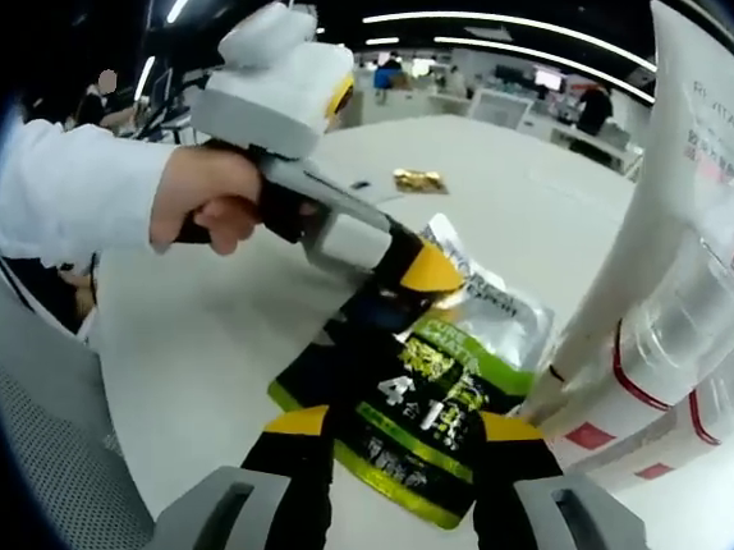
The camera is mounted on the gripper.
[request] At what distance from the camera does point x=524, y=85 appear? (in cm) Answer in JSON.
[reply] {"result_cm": 287.0}
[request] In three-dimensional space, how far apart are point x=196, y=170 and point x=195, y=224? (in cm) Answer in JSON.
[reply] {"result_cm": 4.1}
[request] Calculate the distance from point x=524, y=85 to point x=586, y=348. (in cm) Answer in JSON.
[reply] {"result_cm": 468.8}
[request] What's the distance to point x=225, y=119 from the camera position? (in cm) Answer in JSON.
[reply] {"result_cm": 9.2}
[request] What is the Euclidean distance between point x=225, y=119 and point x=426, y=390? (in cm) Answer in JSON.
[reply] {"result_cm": 15.9}
